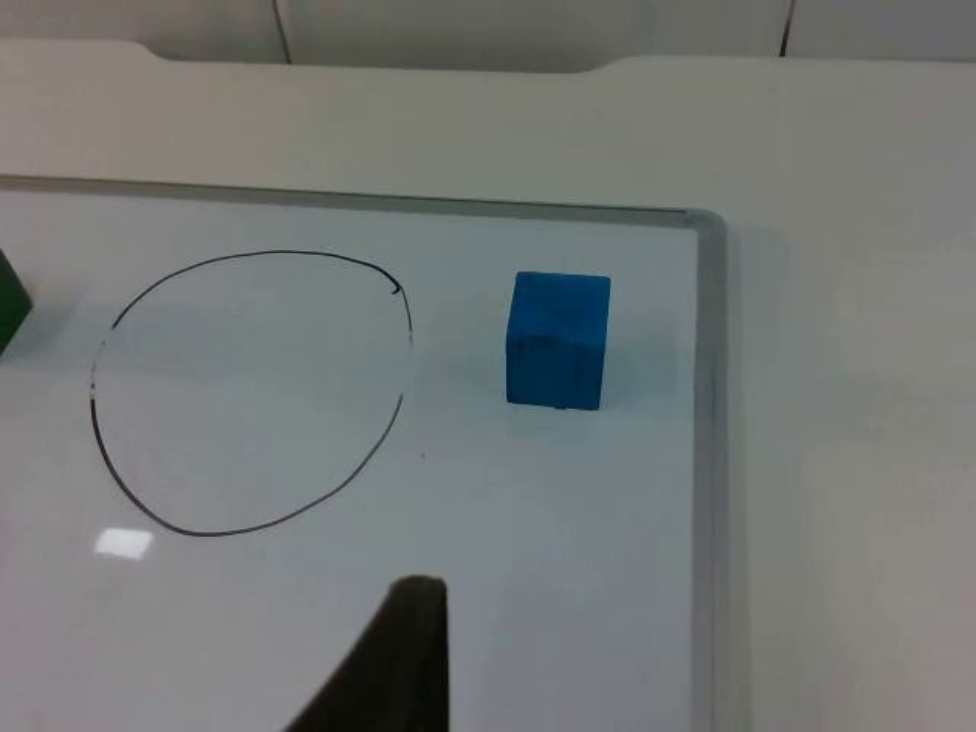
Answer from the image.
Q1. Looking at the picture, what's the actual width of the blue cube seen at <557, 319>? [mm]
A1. 47 mm

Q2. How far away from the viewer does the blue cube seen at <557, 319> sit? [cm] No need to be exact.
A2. 45 cm

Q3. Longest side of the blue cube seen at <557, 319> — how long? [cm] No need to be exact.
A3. 7 cm

